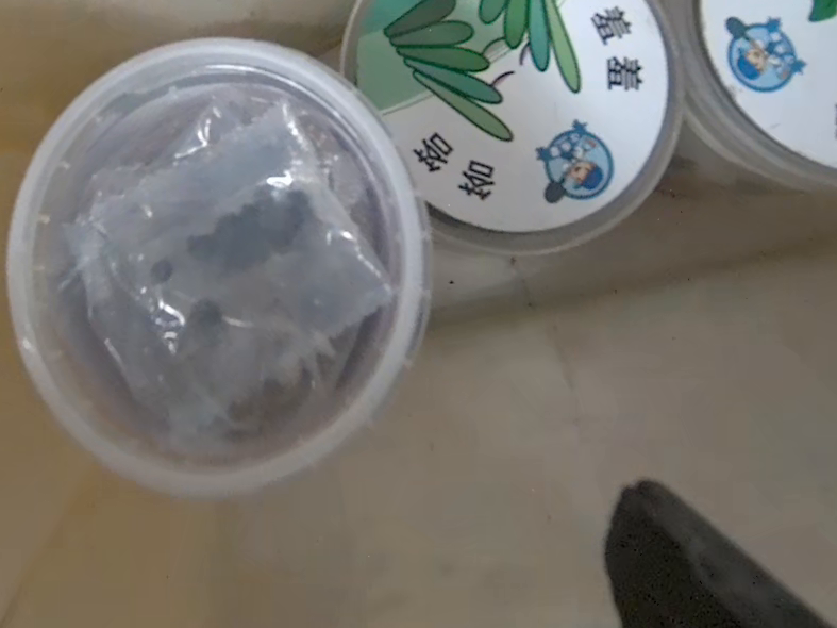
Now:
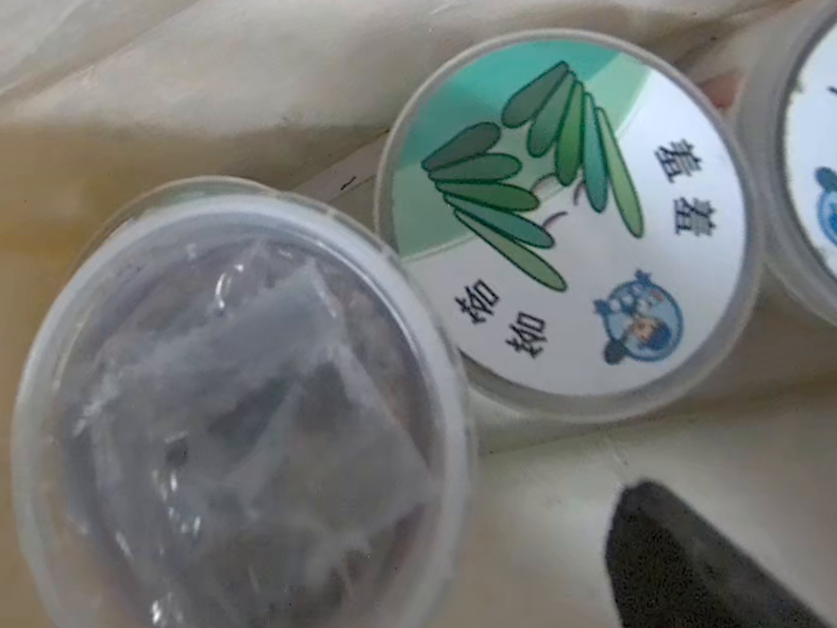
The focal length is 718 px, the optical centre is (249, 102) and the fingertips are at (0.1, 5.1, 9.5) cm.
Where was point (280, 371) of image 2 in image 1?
[255, 198]
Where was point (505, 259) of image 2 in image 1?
[458, 114]
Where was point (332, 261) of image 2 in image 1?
[303, 100]
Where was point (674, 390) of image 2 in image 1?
[605, 223]
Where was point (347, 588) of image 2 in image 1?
[314, 383]
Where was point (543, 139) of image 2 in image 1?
[494, 8]
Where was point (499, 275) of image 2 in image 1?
[453, 128]
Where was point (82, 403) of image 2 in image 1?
[72, 232]
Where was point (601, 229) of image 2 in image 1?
[543, 86]
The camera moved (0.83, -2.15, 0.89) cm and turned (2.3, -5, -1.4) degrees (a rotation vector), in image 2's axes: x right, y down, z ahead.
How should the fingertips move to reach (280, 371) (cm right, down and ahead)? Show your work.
Same point in image 1: (255, 198)
Lens distortion: small, but non-square pixels can throw off triangulation
Depth by eye ≈ 10.9 cm
Right of the camera ≈ 0.5 cm
Down from the camera ≈ 3.8 cm
From the fingertips = (right, down, depth) - fingertips = (0.5, 3.8, 10.9) - (0.1, 5.1, 9.5) = (0.4, -1.3, 1.4) cm
Would the fingertips close on that exact spot? no
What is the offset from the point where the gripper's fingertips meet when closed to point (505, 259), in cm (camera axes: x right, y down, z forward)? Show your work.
Same point in image 1: (458, 114)
Lens distortion: small, but non-square pixels can throw off triangulation
Depth by eye ≈ 16.1 cm
Right of the camera ≈ 5.8 cm
Down from the camera ≈ 3.3 cm
From the fingertips = (right, down, depth) - fingertips = (5.8, 3.3, 16.1) - (0.1, 5.1, 9.5) = (5.7, -1.8, 6.6) cm
Would the fingertips close on that exact spot? no
